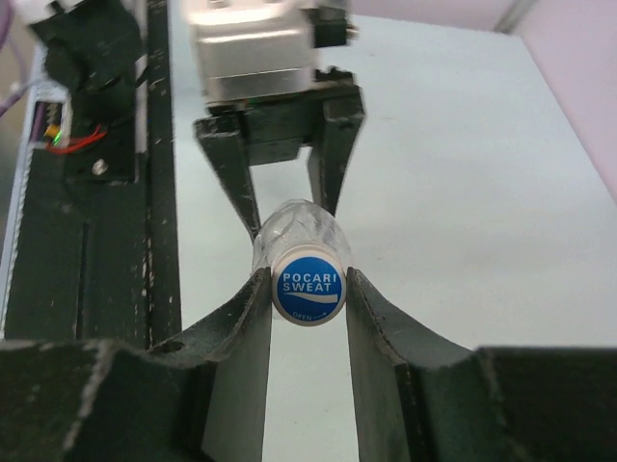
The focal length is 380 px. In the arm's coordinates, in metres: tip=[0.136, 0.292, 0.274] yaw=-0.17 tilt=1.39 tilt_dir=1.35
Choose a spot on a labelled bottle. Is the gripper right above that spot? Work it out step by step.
Labelled bottle: at (301, 283)
Where the gripper would land: (309, 275)
Offset right in the image ≈ -0.006 m
Offset up in the image ≈ -0.006 m
Image right, in the arm's axes = (cos(yaw), sin(yaw)) = (cos(-0.17), sin(-0.17)) = (0.986, -0.169)
Image up, in the arm's axes = (-sin(yaw), cos(yaw)) = (0.169, 0.986)
Move = offset right × image right + offset up × image up = -0.006 × (0.986, -0.169) + (-0.006) × (0.169, 0.986) = (-0.007, -0.005) m
New position = tip + move = (0.136, 0.292) + (-0.007, -0.005) = (0.129, 0.287) m
Length of the move = √((-0.007)² + (-0.005)²) = 0.009 m
Lined up (within 0.02 m)? 0.009 < 0.02, so yes
